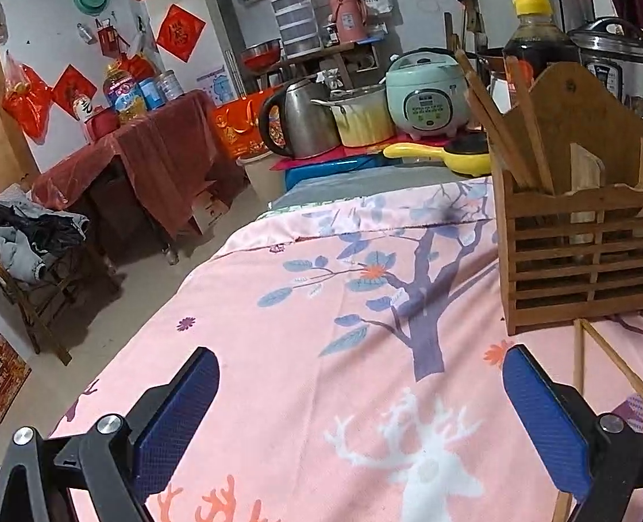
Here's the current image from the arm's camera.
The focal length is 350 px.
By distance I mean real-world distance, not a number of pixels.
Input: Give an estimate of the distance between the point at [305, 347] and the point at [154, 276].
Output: 1720 mm
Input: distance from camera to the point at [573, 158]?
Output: 211 mm
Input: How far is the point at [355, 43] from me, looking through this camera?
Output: 1683 mm
